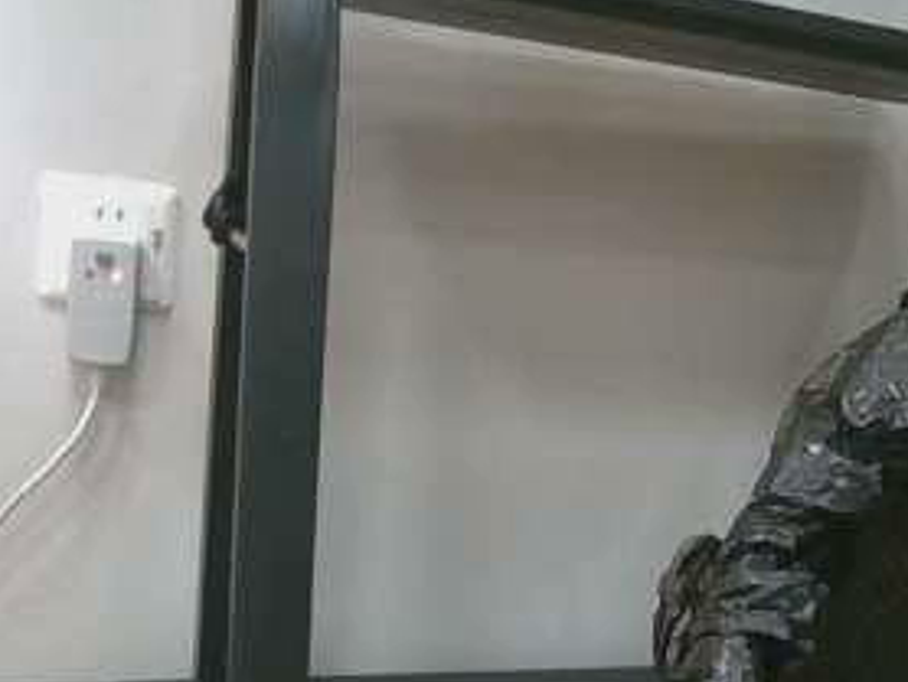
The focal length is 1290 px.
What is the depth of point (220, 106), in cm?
88.0
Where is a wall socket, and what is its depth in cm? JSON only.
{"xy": [106, 203], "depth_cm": 86.8}
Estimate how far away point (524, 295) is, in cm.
99.0
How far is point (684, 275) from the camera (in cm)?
102.7
